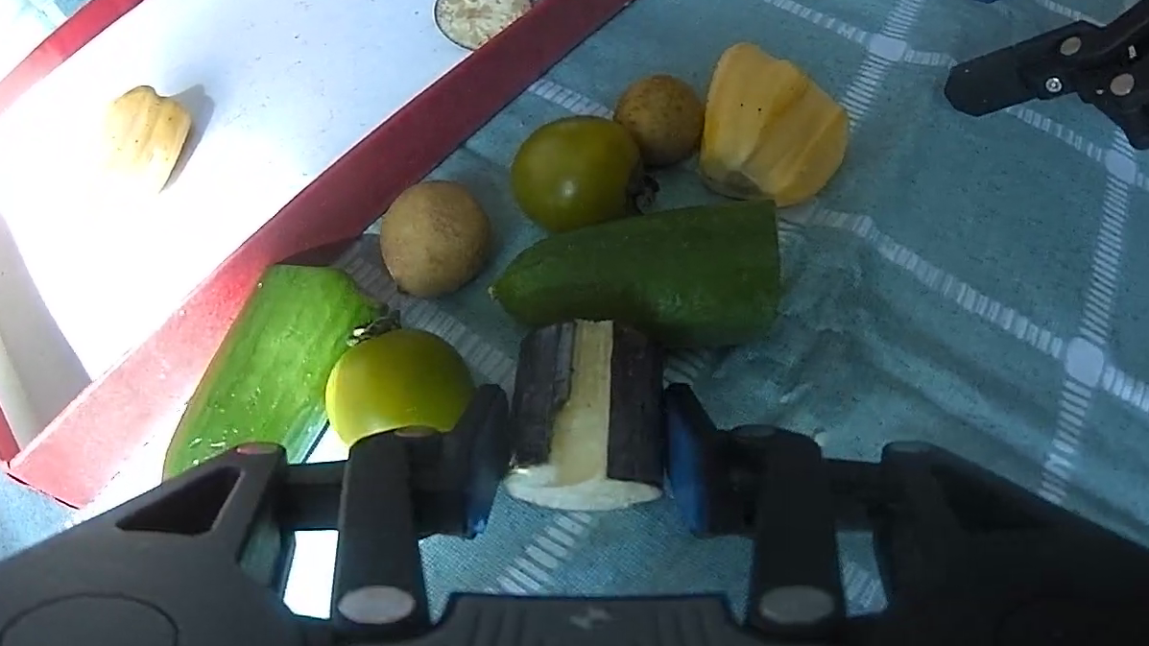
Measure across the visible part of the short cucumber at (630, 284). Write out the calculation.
Real span ≈ 6.8 cm
Edge pixels: (495, 299), (778, 269)
Span in pixels = √((778 − 495)² + (299 − 269)²) = 285 px
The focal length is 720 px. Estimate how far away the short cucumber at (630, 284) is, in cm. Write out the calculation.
Distance from the camera = focal length × real span ÷ span in pixels = 720 × 6.8 ÷ 285 = 17.2 cm
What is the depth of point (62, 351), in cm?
18.5
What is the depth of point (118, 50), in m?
0.27
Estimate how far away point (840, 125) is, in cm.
20.5
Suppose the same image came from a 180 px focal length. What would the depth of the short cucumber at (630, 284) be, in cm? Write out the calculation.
Distance from the camera = focal length × real span ÷ span in pixels = 180 × 6.8 ÷ 285 = 4.3 cm
